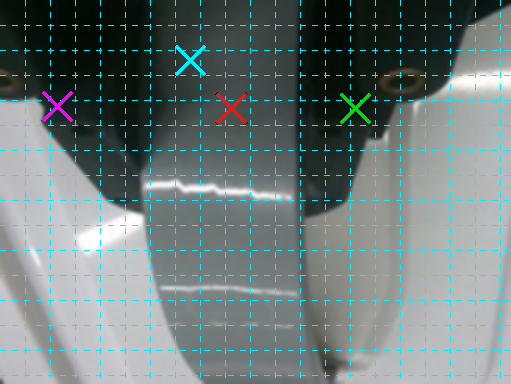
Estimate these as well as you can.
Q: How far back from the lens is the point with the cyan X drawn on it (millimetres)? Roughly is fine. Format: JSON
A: {"answer_mm": 91}
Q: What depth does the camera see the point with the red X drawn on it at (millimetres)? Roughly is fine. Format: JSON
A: {"answer_mm": 91}
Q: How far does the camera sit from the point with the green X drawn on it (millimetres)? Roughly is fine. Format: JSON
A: {"answer_mm": 82}
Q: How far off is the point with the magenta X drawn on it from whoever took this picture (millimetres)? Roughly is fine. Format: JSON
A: {"answer_mm": 80}
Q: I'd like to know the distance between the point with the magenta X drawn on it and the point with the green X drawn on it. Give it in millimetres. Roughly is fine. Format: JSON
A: {"answer_mm": 43}
